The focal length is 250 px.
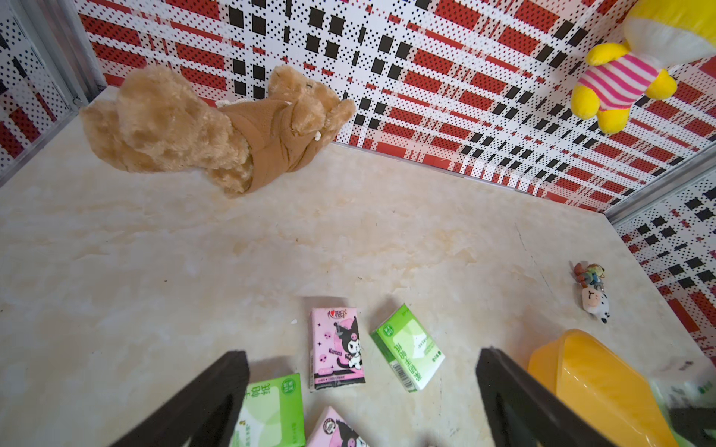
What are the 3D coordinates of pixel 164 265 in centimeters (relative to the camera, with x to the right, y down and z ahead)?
(-21.7, 4.7, 27.7)

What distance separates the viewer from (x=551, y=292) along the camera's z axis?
0.449 meters

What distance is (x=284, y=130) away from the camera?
301 mm

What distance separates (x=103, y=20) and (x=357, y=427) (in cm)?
59.7

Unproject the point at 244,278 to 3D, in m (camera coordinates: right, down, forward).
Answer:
(-0.137, 0.065, 0.296)

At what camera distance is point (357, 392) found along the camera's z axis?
268 mm

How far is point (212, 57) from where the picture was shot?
15.88 inches

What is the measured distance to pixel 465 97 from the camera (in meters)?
0.476

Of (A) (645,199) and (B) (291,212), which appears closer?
(B) (291,212)

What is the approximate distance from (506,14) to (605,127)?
9.05 inches

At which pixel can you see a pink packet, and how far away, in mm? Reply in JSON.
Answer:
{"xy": [336, 348], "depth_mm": 259}

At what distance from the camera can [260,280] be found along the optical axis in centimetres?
30.0

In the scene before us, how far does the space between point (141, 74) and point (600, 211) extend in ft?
3.228

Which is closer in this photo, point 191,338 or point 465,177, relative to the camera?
point 191,338

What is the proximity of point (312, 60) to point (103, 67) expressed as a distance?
33.5 centimetres

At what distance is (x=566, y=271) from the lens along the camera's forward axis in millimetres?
496

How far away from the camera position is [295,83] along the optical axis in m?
0.361

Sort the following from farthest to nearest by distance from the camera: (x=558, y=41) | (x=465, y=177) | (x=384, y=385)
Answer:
1. (x=465, y=177)
2. (x=558, y=41)
3. (x=384, y=385)
